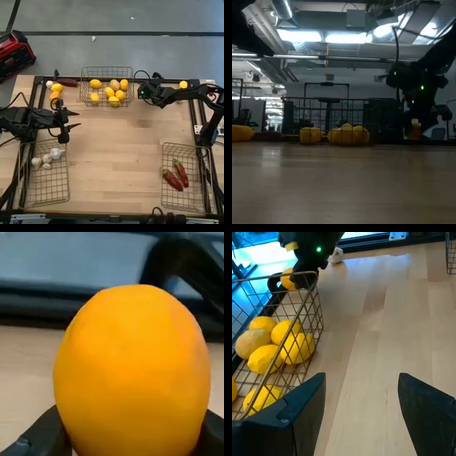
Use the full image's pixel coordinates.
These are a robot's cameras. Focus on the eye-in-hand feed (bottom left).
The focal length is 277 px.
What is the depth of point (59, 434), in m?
0.079
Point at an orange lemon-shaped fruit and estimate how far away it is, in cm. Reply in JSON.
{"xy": [130, 380], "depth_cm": 7.6}
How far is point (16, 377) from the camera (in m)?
0.157
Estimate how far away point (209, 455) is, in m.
0.080
